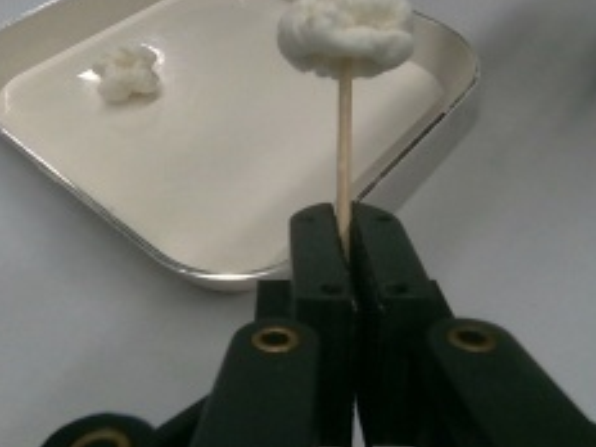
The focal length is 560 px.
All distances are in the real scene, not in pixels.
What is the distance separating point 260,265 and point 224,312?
1.8cm

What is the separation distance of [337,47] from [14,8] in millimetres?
208

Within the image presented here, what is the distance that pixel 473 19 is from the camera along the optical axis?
0.26 m

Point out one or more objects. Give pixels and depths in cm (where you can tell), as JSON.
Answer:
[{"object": "white square tray", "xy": [57, 19], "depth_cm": 21.7}, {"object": "thin wooden skewer", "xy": [345, 129]}]

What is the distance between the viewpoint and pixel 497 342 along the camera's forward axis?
0.07 metres

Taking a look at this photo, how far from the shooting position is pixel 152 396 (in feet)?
0.46

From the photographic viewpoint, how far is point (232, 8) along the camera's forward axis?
250mm

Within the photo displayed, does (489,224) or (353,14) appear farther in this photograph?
(489,224)

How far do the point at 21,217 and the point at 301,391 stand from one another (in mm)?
144

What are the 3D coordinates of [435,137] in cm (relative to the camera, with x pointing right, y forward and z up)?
(5.1, 21.0, 3.2)

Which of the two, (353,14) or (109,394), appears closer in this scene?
(353,14)

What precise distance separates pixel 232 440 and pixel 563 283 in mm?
147

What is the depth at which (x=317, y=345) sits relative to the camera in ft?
0.23

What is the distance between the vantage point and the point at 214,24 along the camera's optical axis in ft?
0.79

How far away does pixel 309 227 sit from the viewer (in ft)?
0.31

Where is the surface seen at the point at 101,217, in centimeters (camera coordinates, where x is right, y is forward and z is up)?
(-5.7, 16.1, 0.2)

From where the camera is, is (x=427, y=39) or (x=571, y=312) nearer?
(x=571, y=312)

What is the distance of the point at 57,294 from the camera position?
0.517ft
